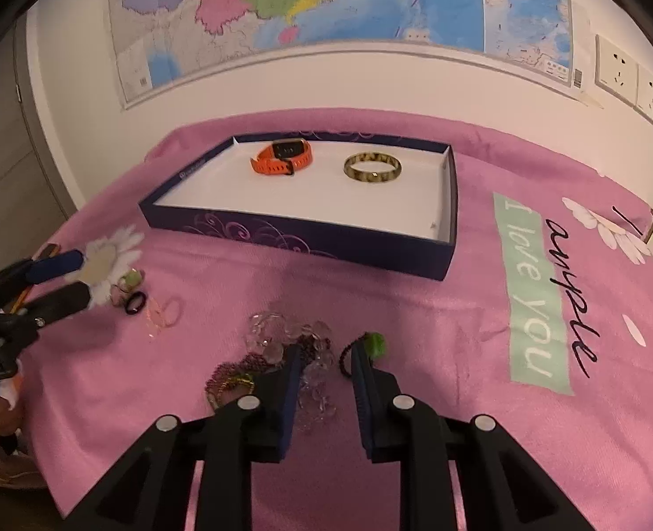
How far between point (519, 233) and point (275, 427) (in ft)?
0.772

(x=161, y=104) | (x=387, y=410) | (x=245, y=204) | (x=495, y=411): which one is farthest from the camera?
(x=161, y=104)

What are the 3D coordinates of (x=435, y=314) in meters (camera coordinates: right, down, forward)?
(0.064, 0.028, 0.149)

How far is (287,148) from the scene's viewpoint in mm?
315

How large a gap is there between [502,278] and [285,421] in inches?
6.68

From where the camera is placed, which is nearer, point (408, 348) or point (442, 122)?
point (408, 348)

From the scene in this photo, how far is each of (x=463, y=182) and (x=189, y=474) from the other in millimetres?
314

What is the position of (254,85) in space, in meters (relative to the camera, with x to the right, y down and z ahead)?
(-0.120, -0.311, 0.378)

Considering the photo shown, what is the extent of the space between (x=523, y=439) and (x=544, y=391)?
0.105 ft

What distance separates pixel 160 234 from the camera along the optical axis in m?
0.242

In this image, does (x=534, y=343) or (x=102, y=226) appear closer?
(x=534, y=343)

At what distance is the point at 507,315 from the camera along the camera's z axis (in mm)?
140

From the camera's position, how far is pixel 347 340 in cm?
14.3

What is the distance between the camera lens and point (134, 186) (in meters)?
0.363

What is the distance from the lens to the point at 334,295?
16.7cm

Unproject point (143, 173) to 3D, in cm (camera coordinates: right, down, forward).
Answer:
(-34.7, -18.3, 40.8)

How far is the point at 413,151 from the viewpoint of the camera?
0.284 metres

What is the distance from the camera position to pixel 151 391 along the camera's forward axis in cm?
12.4

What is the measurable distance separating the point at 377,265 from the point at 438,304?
4.8cm

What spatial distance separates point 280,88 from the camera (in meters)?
0.371

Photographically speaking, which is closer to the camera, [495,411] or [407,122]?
[495,411]

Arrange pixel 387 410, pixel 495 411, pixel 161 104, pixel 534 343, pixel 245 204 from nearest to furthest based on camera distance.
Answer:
pixel 387 410, pixel 495 411, pixel 534 343, pixel 245 204, pixel 161 104

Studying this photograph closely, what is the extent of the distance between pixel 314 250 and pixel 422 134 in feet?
0.861
